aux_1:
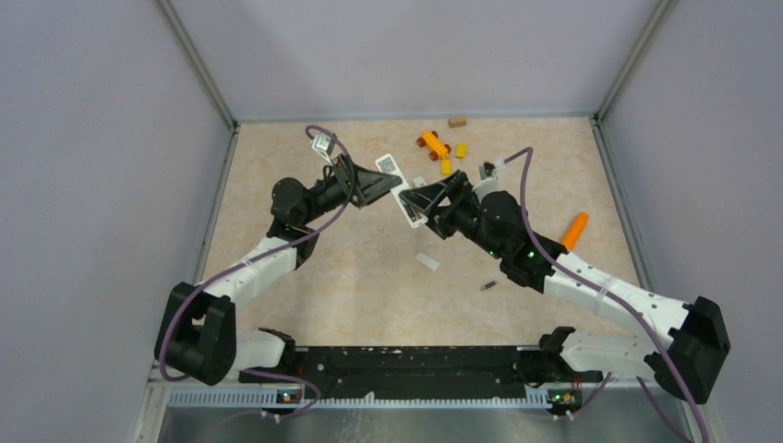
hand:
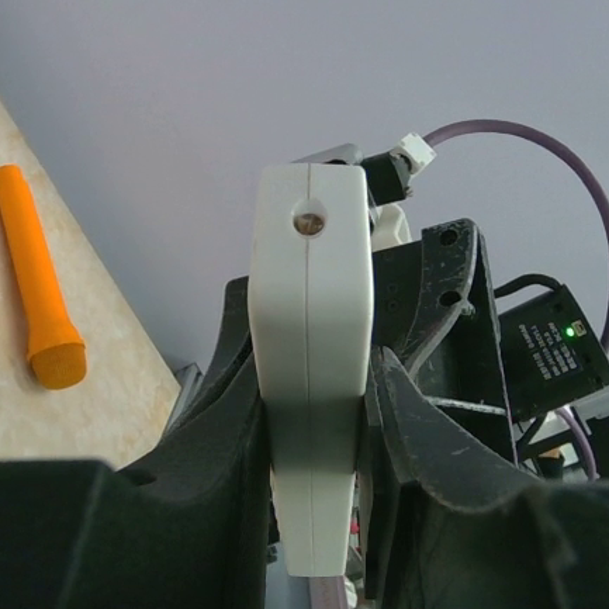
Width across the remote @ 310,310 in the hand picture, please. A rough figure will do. about 2 cm
